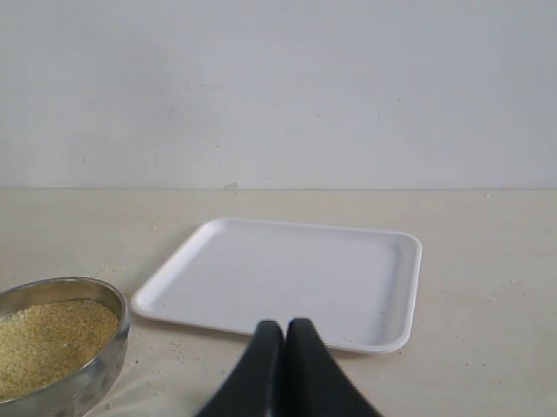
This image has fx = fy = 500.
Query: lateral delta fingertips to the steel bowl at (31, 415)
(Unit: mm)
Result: Around 157 millimeters to the left.
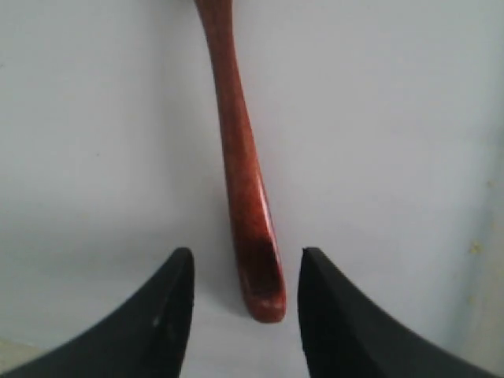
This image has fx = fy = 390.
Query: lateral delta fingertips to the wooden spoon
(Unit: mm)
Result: Around 3 millimeters to the right.
